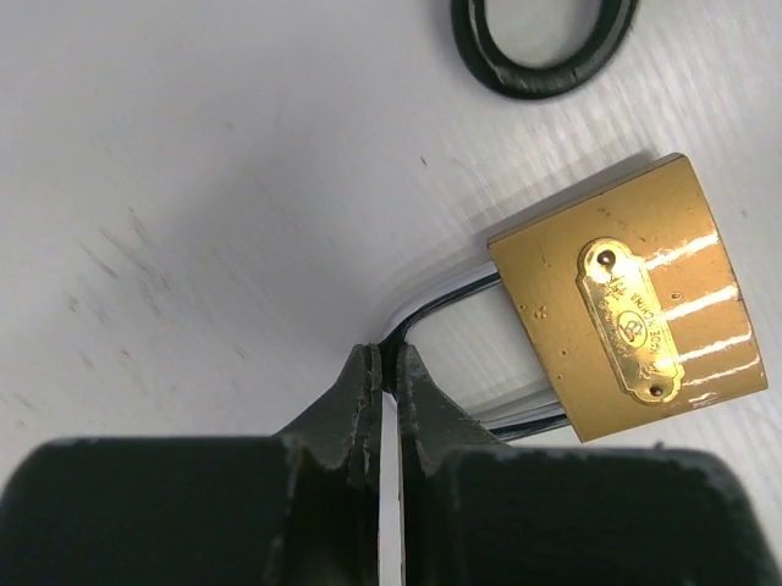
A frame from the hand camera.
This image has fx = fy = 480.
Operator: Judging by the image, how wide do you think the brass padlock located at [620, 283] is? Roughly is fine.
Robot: 5 cm
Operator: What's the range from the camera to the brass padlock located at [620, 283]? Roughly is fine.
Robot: 12 cm
